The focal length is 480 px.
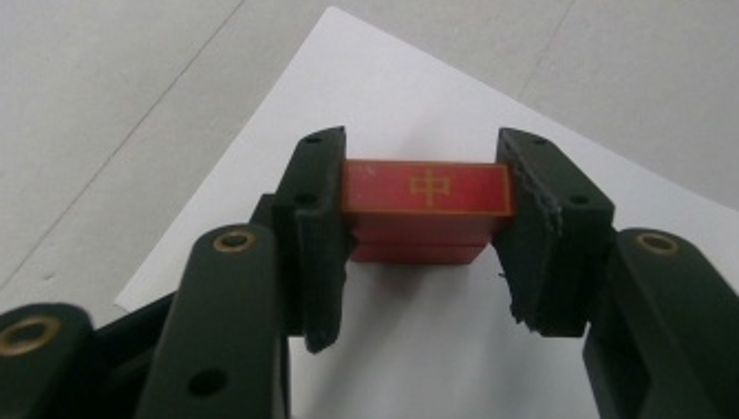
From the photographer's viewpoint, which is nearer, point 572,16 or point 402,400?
point 402,400

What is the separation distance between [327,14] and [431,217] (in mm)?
89

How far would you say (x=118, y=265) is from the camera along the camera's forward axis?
12.8cm

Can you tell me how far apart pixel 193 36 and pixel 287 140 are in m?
0.047

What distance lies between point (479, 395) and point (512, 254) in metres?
0.041

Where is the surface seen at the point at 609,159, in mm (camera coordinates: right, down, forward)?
(70, -15, 137)

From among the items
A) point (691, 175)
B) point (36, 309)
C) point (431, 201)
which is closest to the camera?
point (36, 309)

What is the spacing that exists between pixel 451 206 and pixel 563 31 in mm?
91

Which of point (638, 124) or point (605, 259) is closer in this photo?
point (605, 259)

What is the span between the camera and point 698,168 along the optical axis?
136 mm

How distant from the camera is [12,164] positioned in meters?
0.137

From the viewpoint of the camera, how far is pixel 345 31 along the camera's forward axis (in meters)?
0.151

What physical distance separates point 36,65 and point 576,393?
17.9 cm

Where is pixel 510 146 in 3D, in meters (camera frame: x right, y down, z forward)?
(0.030, -0.013, 0.101)

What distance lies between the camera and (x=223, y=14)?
154 millimetres

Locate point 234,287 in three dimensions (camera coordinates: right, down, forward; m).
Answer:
(-0.018, 0.011, 0.066)

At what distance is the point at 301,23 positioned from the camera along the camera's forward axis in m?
0.152

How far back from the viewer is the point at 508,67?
147 mm

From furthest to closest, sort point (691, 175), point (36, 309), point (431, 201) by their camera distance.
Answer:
point (691, 175) → point (431, 201) → point (36, 309)

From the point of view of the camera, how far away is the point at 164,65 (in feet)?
0.484

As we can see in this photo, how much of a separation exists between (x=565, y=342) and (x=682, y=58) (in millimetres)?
101

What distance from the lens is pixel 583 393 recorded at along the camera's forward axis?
4.58 inches
